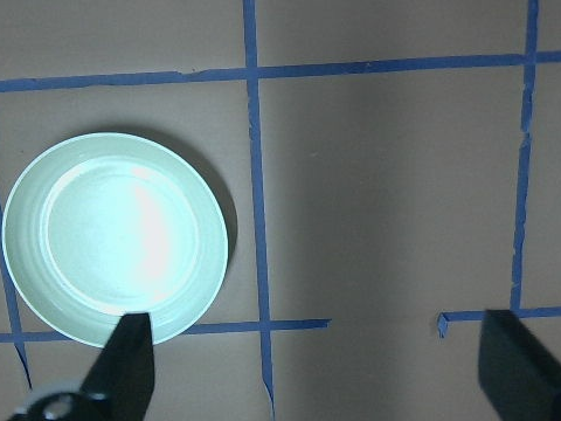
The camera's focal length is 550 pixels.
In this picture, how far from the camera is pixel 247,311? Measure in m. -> From where the picture was taken, pixel 247,311 is about 0.523 metres away.
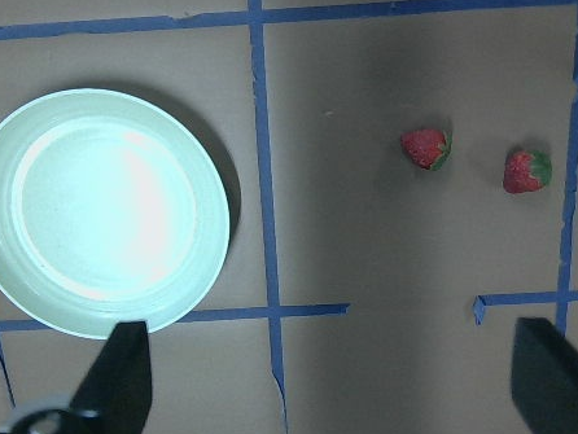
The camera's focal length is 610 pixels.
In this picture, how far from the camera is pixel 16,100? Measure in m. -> From where the picture was taken, pixel 16,100 is about 0.452 metres away.
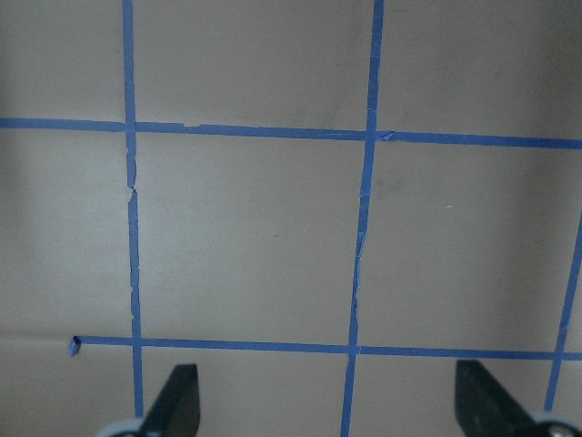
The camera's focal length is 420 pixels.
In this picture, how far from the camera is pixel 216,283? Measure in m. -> From where the picture was taken, pixel 216,283 is about 0.463 metres away.
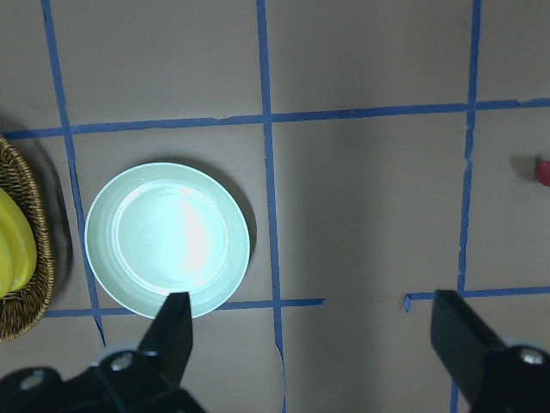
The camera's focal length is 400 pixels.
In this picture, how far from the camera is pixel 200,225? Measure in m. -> From where the picture was taken, pixel 200,225 is about 0.494 metres away.
